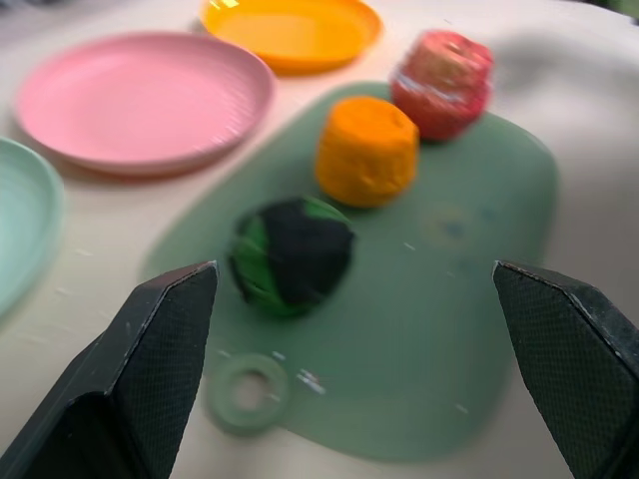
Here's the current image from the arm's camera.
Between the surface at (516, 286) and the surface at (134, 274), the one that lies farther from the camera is the surface at (134, 274).
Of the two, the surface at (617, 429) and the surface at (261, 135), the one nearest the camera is the surface at (617, 429).
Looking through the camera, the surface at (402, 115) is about 25 centimeters away.
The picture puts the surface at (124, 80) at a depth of 35 centimeters.
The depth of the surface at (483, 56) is 29 centimeters.
